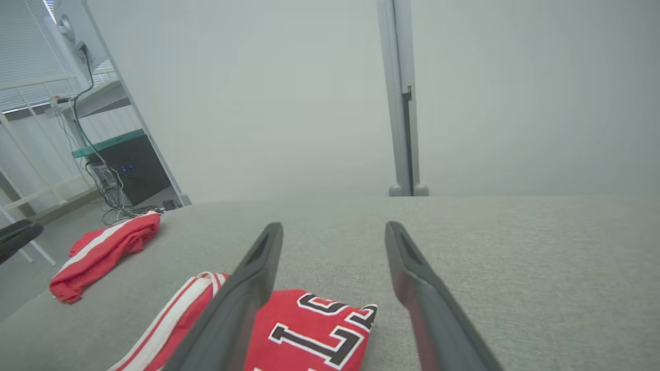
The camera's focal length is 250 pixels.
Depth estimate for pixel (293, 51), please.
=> Roughly 671 millimetres
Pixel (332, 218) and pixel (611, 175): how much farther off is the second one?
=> Roughly 137 millimetres
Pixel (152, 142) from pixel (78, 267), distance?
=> Roughly 834 millimetres
